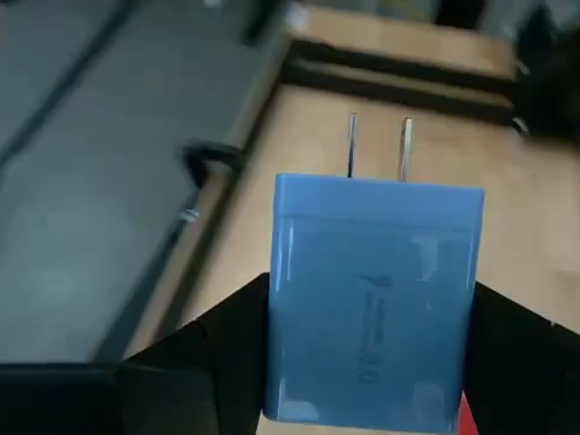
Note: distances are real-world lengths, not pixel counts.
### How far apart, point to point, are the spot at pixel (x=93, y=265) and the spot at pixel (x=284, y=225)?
147.7 centimeters

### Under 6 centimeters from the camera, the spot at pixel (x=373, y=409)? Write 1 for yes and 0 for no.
0

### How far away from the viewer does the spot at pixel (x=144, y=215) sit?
149.8 centimeters

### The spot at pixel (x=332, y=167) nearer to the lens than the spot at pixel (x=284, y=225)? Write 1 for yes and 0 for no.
0

